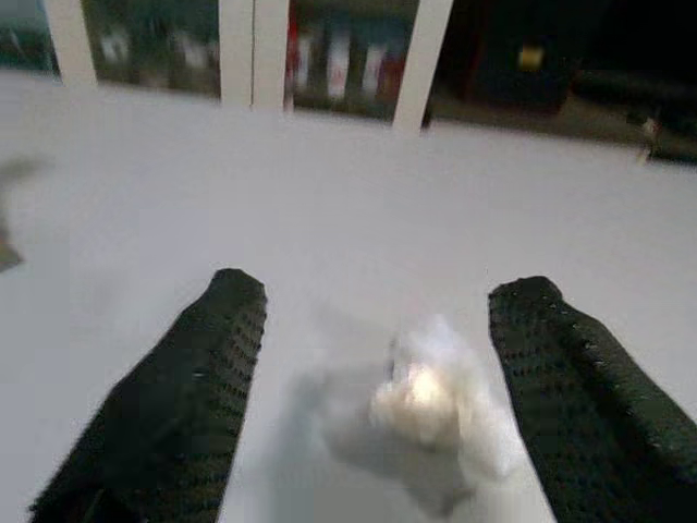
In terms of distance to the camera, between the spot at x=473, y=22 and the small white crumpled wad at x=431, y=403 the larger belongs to the spot at x=473, y=22.
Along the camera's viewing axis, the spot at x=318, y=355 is 21.1 cm out.
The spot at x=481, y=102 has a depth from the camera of 88.5 cm.
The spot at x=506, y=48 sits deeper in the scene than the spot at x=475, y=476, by 65.8 cm.
